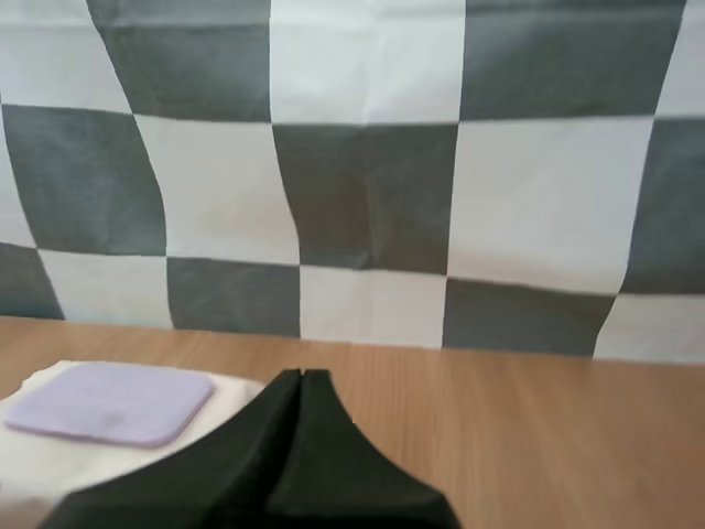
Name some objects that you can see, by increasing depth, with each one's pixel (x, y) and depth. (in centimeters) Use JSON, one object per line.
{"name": "white cloth", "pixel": [36, 471], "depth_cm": 22.1}
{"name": "purple sponge", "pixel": [136, 406], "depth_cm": 25.1}
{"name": "checkered cloth", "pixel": [525, 175], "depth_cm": 36.2}

